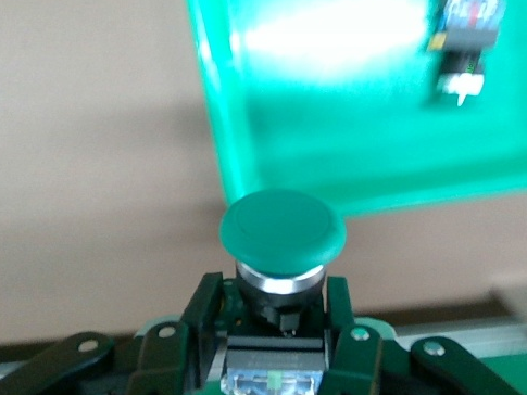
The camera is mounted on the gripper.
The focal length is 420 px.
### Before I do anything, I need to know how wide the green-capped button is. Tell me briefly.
It measures about 1.5 inches.

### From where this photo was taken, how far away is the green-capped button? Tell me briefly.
I'd estimate 4.9 inches.

